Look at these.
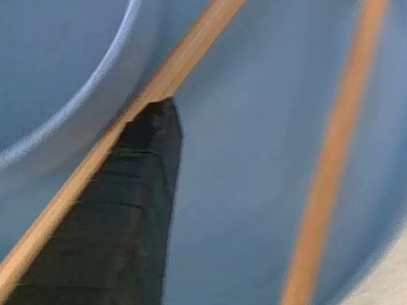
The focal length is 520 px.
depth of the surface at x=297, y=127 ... 17.3 centimeters
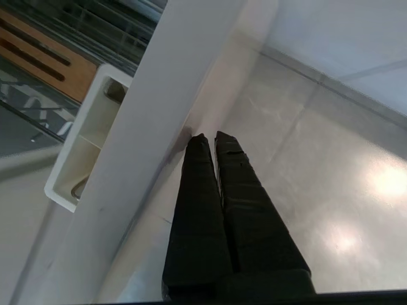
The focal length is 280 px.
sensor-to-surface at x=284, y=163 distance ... 81.3 centimeters
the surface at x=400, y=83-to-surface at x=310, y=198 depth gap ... 36.0 centimeters
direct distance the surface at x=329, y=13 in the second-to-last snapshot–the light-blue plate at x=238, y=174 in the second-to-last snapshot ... 6.4 centimeters
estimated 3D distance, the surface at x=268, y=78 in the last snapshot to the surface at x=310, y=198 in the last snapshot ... 36.7 centimeters
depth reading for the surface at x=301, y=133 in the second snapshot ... 79.1 centimeters
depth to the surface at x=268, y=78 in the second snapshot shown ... 77.4 centimeters
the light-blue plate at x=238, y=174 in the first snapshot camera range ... 17.4 centimeters
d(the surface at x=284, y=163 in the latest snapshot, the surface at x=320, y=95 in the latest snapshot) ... 21.1 centimeters
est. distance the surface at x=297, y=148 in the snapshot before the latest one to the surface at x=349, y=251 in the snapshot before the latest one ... 3.8 centimeters
